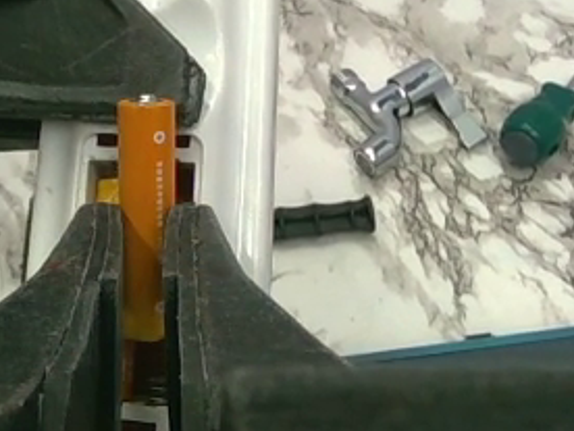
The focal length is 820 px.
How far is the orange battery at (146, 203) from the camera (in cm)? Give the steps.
Actual size: about 4.1 cm
Edge pixels: (146, 96), (146, 340)
Size in the image = 340 - 96 = 244 px
Depth = focal length * actual size / size in the image = 820 * 4.1 / 244 = 13.8 cm
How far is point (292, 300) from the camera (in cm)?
44.5
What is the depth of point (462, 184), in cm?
48.4
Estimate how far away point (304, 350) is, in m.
0.082
